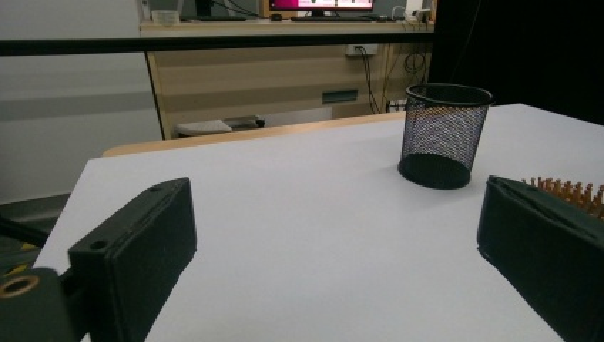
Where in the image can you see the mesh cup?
(443, 134)

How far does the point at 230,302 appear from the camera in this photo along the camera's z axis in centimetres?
20.4

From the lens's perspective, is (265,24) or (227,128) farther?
(227,128)

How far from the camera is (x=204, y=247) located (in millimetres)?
254

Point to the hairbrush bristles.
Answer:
(570, 195)

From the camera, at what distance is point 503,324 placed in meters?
0.19

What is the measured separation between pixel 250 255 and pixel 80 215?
6.86 inches

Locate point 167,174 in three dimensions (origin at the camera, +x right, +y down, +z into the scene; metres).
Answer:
(-0.159, 0.005, 0.366)

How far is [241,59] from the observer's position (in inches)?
54.51

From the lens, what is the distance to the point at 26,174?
122.5 centimetres

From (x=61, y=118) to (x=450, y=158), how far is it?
55.19 inches

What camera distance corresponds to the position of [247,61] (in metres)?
1.40

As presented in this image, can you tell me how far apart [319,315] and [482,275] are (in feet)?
0.42

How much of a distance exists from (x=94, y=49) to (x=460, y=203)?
3.576ft

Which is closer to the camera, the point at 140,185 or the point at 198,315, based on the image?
the point at 198,315

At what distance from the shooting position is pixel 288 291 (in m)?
0.21

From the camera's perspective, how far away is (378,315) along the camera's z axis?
197 millimetres

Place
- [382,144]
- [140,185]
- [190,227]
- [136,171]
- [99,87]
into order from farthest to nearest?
[99,87]
[382,144]
[136,171]
[140,185]
[190,227]

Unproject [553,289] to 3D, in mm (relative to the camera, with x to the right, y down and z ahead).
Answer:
(57, 27, 69)
